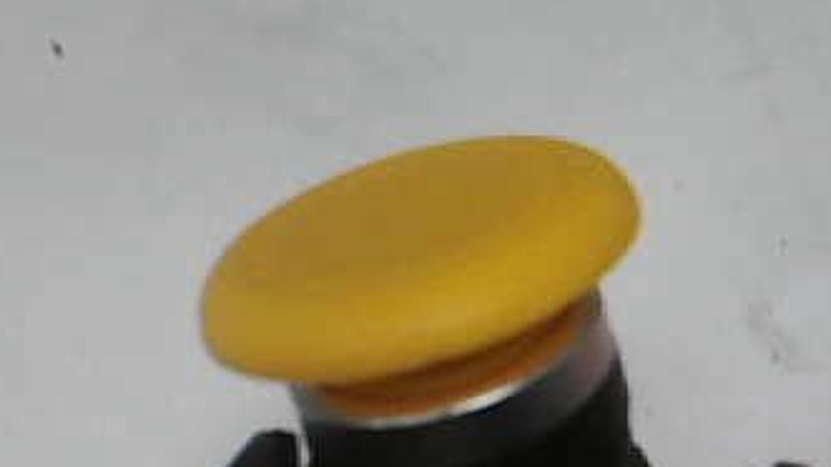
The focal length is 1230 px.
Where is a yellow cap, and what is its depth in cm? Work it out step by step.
Position in the image: (438, 252)
Endpoints: (203, 323), (634, 196)
Apparent span = sqrt((634 - 203)^2 + (323 - 196)^2) = 449 px
Actual span: about 3.9 cm
Depth = focal length * actual span / apparent span = 1230 * 3.9 / 449 = 10.7 cm
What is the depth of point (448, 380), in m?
0.102
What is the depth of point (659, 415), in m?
0.227
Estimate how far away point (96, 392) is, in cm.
21.5
